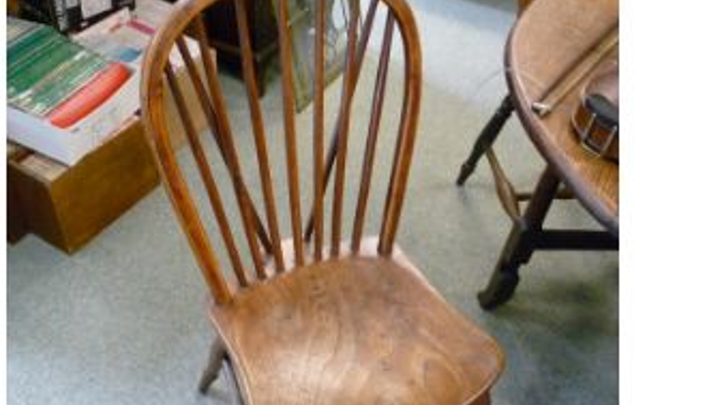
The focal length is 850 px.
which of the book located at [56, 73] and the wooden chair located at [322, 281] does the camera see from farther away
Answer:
The book.
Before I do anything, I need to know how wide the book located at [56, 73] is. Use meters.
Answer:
0.20 m.
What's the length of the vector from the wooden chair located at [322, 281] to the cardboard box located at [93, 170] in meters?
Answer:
0.58 m.
